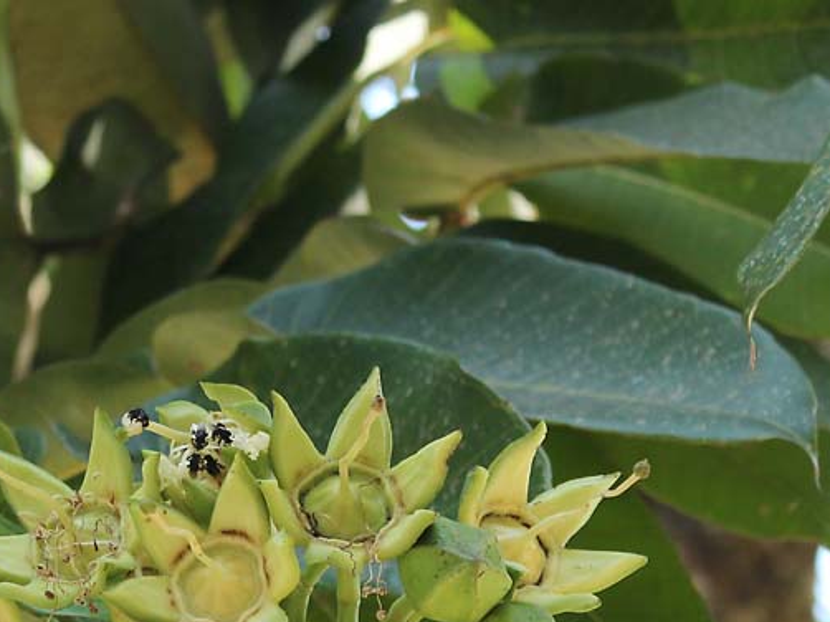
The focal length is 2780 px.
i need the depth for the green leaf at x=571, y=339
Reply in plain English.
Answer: Approximately 21.8 inches.
